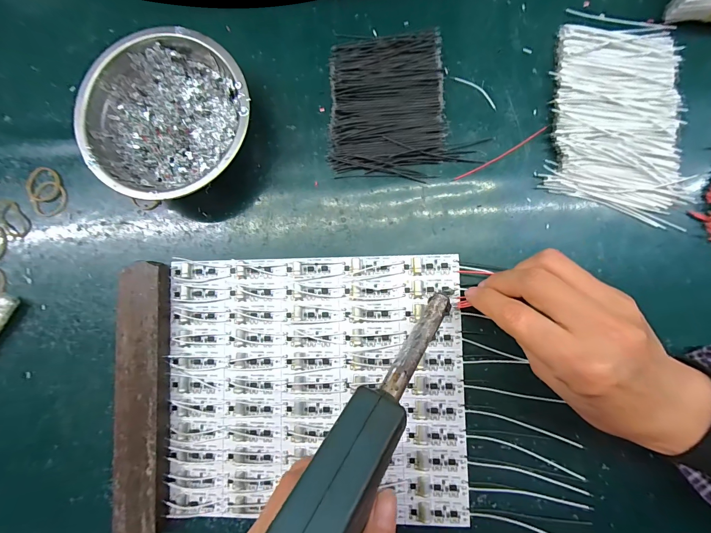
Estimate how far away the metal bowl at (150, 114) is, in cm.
25.2
